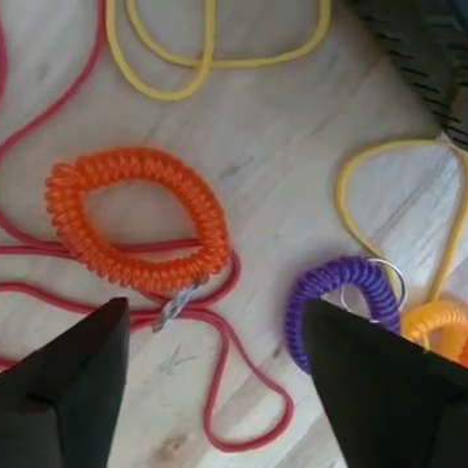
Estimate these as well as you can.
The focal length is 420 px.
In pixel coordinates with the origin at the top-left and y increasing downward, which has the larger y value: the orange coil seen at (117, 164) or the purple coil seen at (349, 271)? the purple coil
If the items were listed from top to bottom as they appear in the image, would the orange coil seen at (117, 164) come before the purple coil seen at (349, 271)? yes
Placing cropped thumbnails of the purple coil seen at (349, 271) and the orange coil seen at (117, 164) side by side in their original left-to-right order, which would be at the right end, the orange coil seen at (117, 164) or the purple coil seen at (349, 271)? the purple coil
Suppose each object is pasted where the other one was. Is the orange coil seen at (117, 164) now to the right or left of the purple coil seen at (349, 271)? right
